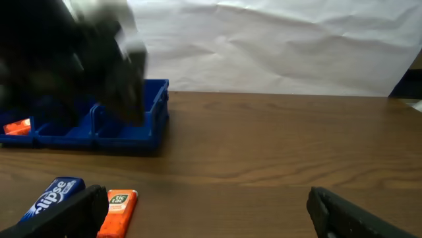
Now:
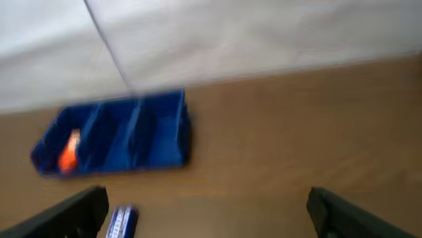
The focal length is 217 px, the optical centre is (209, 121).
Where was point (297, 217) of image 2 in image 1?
[272, 211]
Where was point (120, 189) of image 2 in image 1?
[72, 164]
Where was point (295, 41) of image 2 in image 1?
[282, 64]
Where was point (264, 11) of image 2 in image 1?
[257, 29]
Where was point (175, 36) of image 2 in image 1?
[171, 36]
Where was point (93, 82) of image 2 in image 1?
hidden
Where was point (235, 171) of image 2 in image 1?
[208, 163]
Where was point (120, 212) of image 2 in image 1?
[64, 180]
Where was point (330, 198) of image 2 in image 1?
on the gripper
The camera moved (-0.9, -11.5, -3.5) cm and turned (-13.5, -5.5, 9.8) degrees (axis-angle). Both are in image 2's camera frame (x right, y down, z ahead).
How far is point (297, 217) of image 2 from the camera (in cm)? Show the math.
In image 1: (272, 211)
Lens distortion: small
With the camera's turn undone = (272, 211) rotated by (13.5, 5.5, -9.8) degrees = (301, 145)
Shift in y = 145 − 217 = -72 px
Pixels from centre = 145 − 121 = 24 px
Depth = (focal length × move down − pixels from centre × move ahead) ÷ shift = (217 × (-11.5) − 24 × (-3.5)) ÷ (-72) = (-2495.5 − (-84)) ÷ (-72) = -2411.5 ÷ (-72) = 33.5 cm
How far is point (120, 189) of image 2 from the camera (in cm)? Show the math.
In image 1: (72, 164)
Lens distortion: small
With the camera's turn undone = (72, 164) rotated by (13.5, 5.5, -9.8) degrees = (107, 131)
Shift in y = 131 − 189 = -58 px
Pixels from centre = 131 − 121 = 10 px
Depth = (focal length × move down − pixels from centre × move ahead) ÷ shift = (217 × (-11.5) − 10 × (-3.5)) ÷ (-58) = (-2495.5 − (-35)) ÷ (-58) = -2460.5 ÷ (-58) = 42.4 cm
